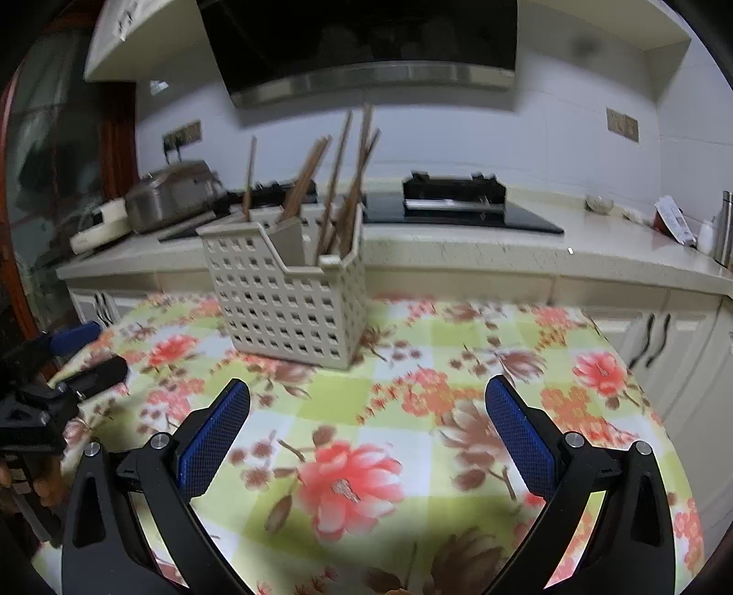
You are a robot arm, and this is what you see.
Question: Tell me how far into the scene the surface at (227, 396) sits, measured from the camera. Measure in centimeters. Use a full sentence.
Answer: The camera is separated from the surface at (227, 396) by 9.3 cm.

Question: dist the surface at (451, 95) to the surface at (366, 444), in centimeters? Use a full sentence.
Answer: The real-world distance between the surface at (451, 95) and the surface at (366, 444) is approximately 94.8 cm.

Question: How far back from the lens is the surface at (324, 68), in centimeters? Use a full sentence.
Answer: Along the camera's viewing axis, the surface at (324, 68) is 61.4 cm out.

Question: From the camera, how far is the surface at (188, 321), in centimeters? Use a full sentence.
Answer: The camera sees the surface at (188, 321) at a depth of 37.6 cm.

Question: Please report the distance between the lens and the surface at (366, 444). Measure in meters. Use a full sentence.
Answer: The depth of the surface at (366, 444) is 0.195 m.

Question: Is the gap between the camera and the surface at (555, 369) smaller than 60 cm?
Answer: Yes.

